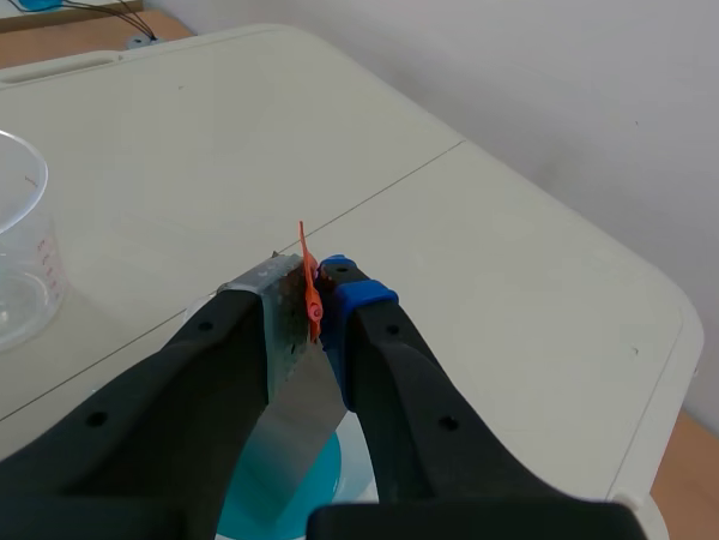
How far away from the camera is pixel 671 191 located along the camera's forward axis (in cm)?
52.6

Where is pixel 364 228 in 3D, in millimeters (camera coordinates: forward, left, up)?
(378, -4, 33)

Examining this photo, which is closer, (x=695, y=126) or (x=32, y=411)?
(x=32, y=411)

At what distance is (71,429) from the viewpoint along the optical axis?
2.42 inches

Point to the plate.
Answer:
(297,415)

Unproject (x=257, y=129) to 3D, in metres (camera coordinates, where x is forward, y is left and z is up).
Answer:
(0.421, 0.093, 0.127)

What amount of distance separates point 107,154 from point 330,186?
17.5 centimetres

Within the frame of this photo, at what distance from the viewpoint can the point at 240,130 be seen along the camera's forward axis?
415mm

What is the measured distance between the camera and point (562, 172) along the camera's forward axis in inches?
23.42

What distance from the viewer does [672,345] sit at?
38.7cm

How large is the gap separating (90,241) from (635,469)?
1.275 feet

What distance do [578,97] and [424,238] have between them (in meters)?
0.30

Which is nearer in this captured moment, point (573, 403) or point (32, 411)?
point (32, 411)

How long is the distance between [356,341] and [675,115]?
1.777 ft

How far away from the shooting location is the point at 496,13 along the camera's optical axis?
21.47 inches

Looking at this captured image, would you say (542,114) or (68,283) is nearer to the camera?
(68,283)

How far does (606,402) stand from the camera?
333mm

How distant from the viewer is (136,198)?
1.108 ft

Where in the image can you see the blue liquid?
(272, 495)
